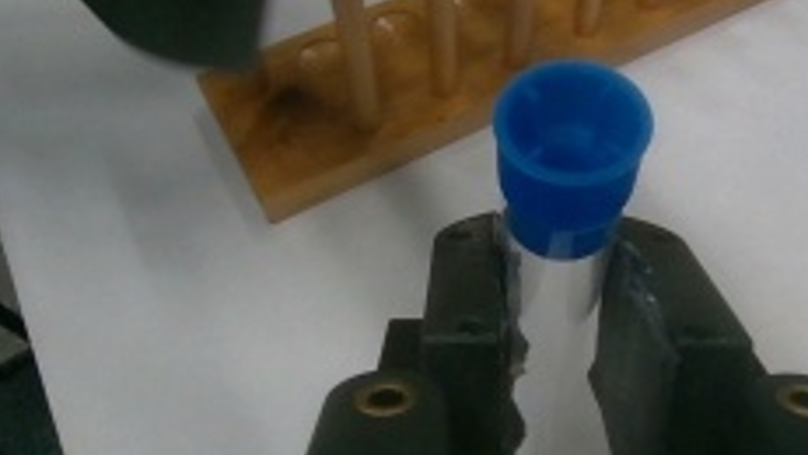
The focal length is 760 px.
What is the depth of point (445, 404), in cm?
7.0
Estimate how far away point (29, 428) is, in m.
0.301
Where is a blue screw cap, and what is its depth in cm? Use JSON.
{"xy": [571, 162], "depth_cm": 6.8}
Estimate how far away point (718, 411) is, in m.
0.075
